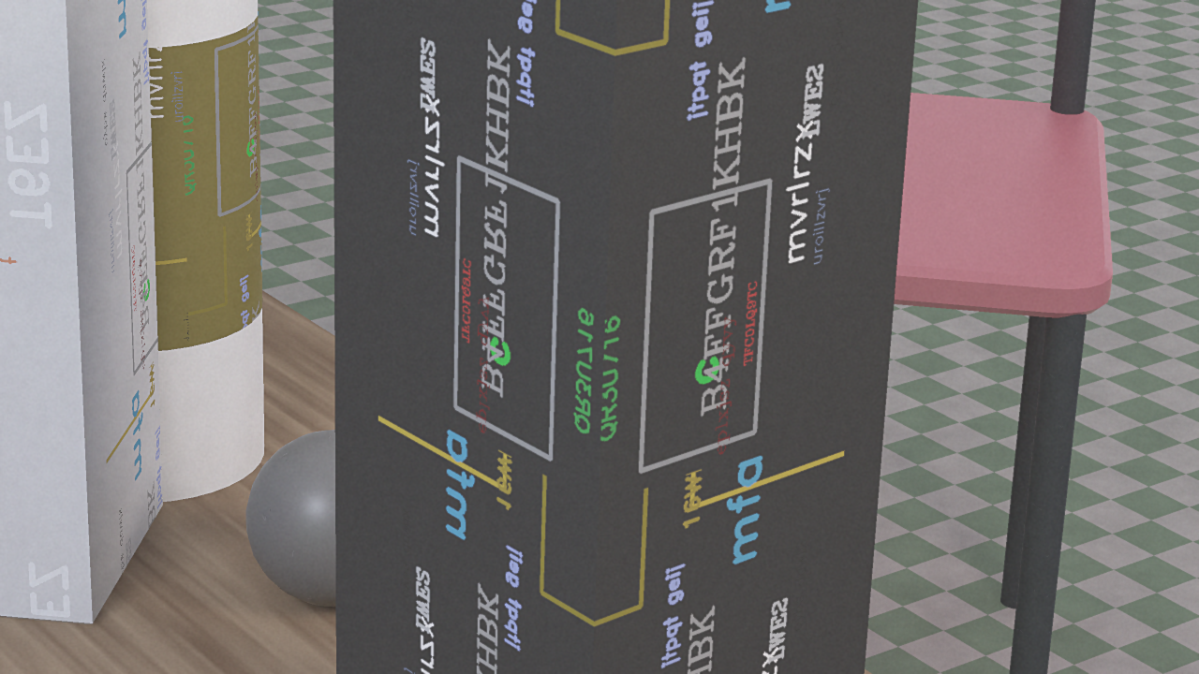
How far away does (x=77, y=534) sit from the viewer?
0.599 m

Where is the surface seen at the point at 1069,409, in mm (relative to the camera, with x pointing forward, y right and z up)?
(1938, 333, -52)

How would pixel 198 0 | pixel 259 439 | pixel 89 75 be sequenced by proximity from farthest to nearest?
pixel 259 439 → pixel 198 0 → pixel 89 75

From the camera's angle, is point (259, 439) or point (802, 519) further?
point (259, 439)

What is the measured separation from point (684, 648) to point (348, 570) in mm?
72

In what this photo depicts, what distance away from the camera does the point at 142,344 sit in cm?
63.3

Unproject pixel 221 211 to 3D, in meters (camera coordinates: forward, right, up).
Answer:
(0.647, -0.090, 0.030)

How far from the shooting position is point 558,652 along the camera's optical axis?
454 mm

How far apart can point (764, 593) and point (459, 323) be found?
2.82 inches

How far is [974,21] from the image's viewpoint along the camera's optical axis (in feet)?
13.713

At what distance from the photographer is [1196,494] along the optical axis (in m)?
2.653

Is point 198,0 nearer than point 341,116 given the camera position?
No

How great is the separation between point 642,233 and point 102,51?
20.0cm

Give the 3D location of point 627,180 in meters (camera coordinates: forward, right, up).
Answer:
(0.417, 0.004, 0.024)

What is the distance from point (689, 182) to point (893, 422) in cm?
238.1

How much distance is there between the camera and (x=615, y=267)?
42.2 centimetres

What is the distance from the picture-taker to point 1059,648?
2359mm

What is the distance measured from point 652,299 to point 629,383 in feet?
0.046

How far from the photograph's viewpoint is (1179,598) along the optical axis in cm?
245.2

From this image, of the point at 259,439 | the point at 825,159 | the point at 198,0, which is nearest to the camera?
the point at 825,159

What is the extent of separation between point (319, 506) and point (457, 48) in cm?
18.4

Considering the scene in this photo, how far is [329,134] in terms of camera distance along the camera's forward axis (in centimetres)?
358.0

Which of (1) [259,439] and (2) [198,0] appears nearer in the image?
(2) [198,0]
